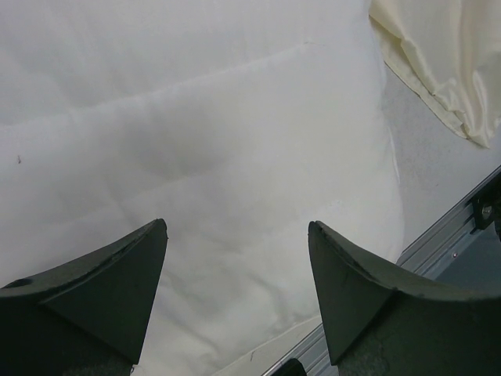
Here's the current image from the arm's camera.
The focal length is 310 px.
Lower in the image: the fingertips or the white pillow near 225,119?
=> The fingertips.
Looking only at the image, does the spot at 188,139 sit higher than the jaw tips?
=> Yes.
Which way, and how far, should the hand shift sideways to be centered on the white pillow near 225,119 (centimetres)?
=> Left by 1.2 cm.
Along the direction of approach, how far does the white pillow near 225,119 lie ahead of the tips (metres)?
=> 0.085 m.
